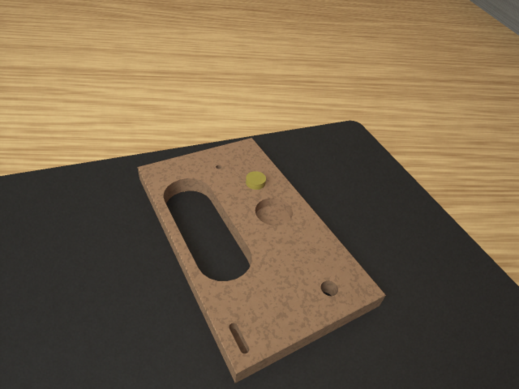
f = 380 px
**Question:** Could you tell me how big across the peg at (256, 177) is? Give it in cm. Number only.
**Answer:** 1.8

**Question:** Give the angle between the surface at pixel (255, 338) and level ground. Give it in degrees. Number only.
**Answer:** 0

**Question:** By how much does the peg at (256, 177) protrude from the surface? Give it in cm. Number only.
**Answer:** 0.6

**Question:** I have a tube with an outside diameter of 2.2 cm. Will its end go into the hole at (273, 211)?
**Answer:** yep

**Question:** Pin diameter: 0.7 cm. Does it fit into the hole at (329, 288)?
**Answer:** yep

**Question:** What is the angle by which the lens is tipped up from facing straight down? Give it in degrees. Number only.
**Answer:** 46

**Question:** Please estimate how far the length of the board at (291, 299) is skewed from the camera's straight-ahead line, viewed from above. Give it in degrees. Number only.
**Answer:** 33

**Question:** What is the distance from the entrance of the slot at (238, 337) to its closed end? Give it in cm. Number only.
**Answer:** 0.8

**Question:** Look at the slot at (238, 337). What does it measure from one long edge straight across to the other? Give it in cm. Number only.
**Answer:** 0.6

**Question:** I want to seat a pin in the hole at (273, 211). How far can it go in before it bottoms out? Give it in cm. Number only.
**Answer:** 1.0

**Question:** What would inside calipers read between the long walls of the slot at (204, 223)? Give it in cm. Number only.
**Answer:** 4.2

